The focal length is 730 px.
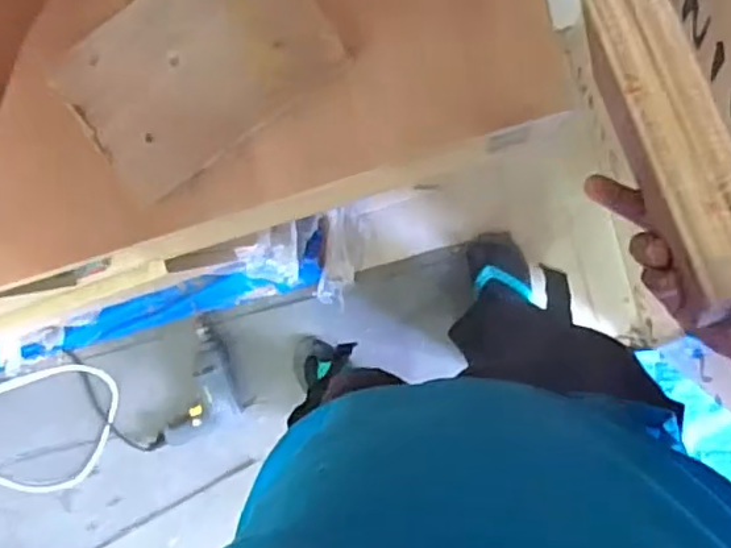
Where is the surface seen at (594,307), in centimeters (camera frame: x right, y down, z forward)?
(43.3, 6.7, 135.4)

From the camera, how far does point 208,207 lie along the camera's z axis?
23.23 inches

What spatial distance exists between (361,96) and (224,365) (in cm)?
100.4

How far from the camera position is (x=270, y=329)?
4.779ft

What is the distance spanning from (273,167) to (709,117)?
32.9 centimetres

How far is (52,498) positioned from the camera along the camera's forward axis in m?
1.583

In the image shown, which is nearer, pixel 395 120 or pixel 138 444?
pixel 395 120

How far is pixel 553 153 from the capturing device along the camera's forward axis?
1.298 m

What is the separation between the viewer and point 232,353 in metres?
1.466

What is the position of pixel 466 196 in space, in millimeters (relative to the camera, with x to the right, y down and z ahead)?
(194, -141, 1376)

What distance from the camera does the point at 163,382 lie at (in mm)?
1481

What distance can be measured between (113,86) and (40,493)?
4.182ft

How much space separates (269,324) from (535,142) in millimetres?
615

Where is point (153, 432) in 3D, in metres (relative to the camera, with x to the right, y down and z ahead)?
(-0.432, 0.331, 1.514)

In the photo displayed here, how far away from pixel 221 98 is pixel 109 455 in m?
1.194

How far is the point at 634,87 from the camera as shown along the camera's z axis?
37.8 cm

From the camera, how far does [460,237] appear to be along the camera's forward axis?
1.397 meters

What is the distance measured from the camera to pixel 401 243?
4.640 feet

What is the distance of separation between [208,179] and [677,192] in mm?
358

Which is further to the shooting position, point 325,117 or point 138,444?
point 138,444
